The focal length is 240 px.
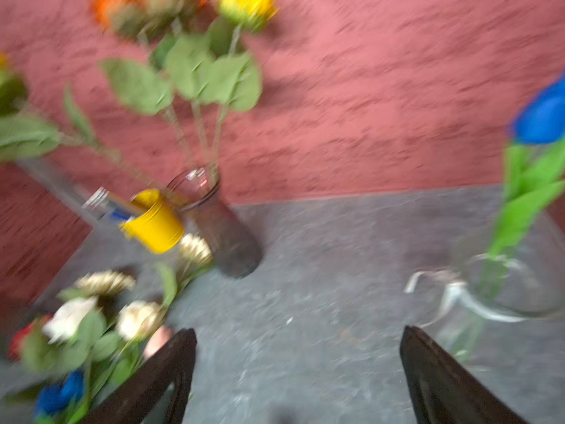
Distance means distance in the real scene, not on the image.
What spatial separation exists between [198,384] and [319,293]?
0.802 feet

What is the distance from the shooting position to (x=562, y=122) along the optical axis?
0.182m

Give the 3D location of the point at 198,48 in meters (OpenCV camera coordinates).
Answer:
(-0.105, -0.193, 0.303)

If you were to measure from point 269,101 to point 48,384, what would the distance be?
628mm

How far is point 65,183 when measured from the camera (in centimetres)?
73.7

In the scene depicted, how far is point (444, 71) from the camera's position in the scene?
38.0 centimetres

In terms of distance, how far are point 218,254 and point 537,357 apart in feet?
1.650

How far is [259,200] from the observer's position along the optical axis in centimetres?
67.1

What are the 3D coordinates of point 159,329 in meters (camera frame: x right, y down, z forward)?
(-0.226, 0.202, 0.456)

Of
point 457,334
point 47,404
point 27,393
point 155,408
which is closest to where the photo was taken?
point 155,408

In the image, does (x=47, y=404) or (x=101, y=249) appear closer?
(x=47, y=404)

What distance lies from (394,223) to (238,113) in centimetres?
39.3

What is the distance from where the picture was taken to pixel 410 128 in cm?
45.8

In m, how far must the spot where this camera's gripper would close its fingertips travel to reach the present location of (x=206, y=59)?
0.330

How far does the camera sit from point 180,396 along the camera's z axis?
88 mm

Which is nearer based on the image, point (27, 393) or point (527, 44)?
point (527, 44)

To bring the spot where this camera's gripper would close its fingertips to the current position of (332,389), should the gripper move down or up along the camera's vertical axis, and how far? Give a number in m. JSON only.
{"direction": "down", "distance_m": 0.194}

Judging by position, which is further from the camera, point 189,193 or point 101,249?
point 101,249

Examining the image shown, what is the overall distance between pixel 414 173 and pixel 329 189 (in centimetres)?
20.1

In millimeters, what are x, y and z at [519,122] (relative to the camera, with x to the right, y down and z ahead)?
(209, -73, 196)

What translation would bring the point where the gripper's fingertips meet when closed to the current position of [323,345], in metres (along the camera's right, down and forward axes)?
(0.063, 0.154, 0.294)

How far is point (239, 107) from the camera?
354mm

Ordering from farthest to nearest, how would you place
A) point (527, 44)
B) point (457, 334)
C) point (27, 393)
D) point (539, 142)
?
point (27, 393) → point (527, 44) → point (457, 334) → point (539, 142)

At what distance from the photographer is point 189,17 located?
316 mm

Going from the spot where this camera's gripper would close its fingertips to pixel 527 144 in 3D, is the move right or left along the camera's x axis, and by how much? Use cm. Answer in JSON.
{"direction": "right", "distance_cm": 21.9}

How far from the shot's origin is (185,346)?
3.61 inches

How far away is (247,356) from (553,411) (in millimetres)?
410
